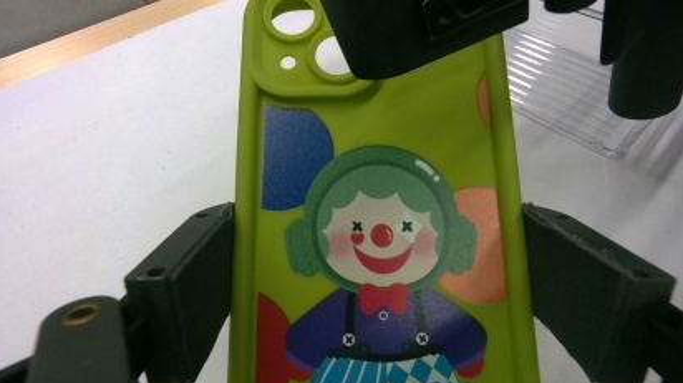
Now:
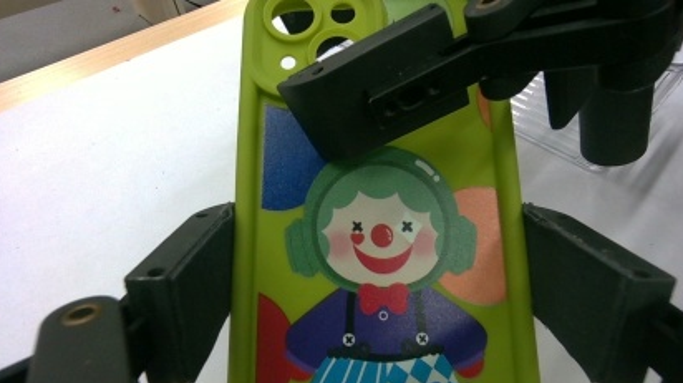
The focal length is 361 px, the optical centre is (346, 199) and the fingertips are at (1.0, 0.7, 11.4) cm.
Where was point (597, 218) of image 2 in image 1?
[613, 205]
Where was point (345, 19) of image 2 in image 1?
out of view
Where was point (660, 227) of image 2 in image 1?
[677, 216]
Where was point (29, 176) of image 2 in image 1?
[31, 155]
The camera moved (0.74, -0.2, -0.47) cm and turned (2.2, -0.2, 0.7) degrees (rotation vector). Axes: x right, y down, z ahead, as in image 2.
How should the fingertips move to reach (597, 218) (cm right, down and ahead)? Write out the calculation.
Same point in image 1: (613, 205)
Lens distortion: small
Corrected for the turn = (613, 205) rotated by (-2.2, 0.2, -0.7) degrees = (615, 216)
Disparity in x = 615 − 597 = 18 px
Pixels from centre = 615 − 346 = 269 px
Depth = (focal length × move right − pixels from centre × move ahead) / disparity = (361 × 0.74 − 269 × (-0.47)) / 18 = (267.14 − (-126.43)) / 18 = 393.57 / 18 = 21.9 cm
Right of the camera ≈ 15.4 cm
Down from the camera ≈ 1.1 cm
Offset = (right, down, depth) − fingertips = (15.4, 1.1, 21.9) − (1.0, 0.7, 11.4) = (14.4, 0.4, 10.5) cm
If I closed now, would that point be between the fingertips? no
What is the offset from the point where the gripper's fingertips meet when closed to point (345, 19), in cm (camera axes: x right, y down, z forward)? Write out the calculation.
Same point in image 1: out of view, so can't triangulate
Estimated depth ≈ 10.0 cm
Right of the camera = (x − centre x) × depth / focal length = (345 − 346) × 10.0 / 361 = 0.0 cm
Down from the camera = (y − centre y) × depth / focal length = (19 − 199) × 10.0 / 361 = -5.0 cm
Offset = (right, down, depth) − fingertips = (0.0, -5.0, 10.0) − (1.0, 0.7, 11.4) = (-1.0, -5.7, -1.4) cm
If I closed now, would that point be between the fingertips? no
